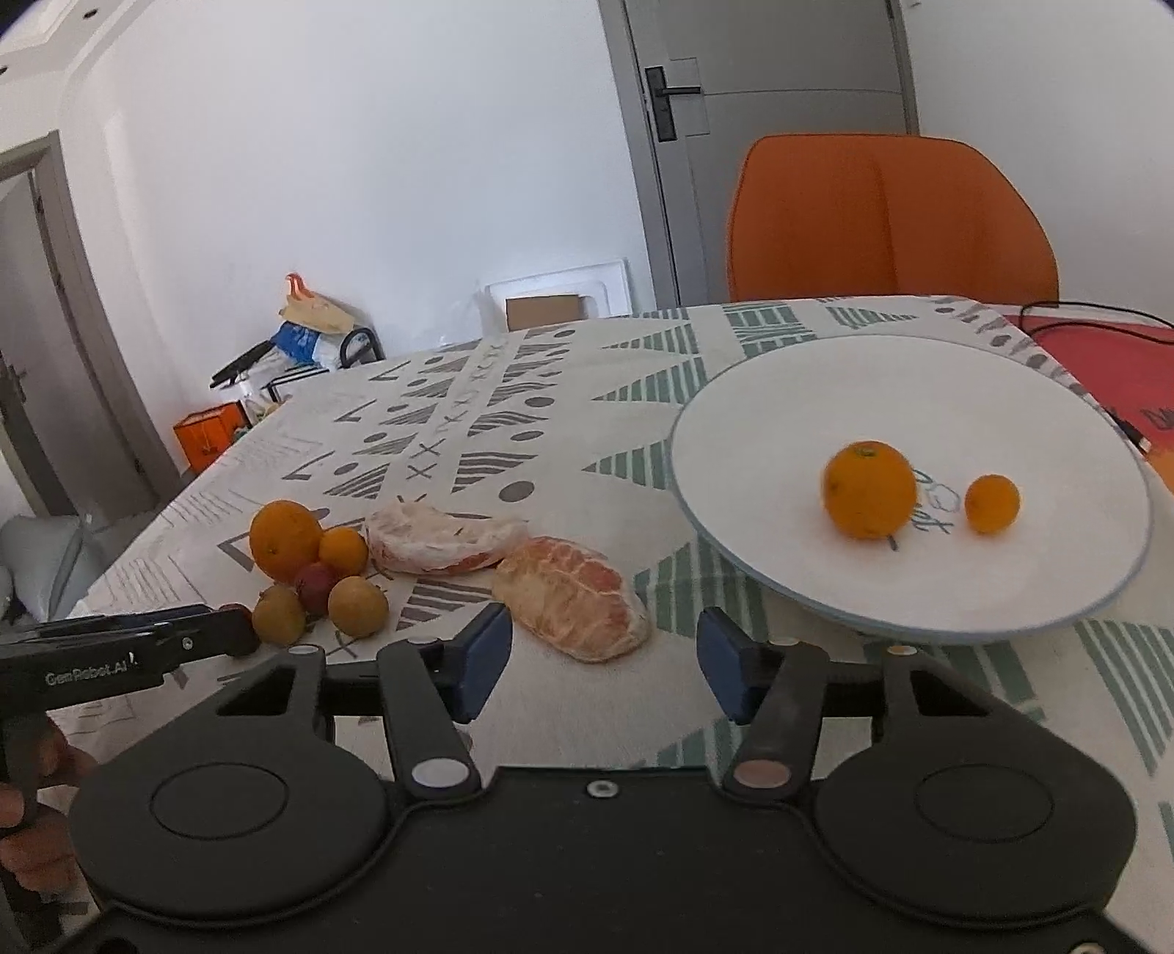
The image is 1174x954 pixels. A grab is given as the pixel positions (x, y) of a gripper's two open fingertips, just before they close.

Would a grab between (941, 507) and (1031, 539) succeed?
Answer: Yes

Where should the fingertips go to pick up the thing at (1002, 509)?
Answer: [[969, 477], [1013, 566]]

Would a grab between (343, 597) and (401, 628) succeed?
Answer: Yes

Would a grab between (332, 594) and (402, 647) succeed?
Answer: No

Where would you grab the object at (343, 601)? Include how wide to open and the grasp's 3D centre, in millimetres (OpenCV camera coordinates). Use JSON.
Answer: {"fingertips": [[320, 648], [407, 589]], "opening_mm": 47, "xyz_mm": [-101, 56, 211]}

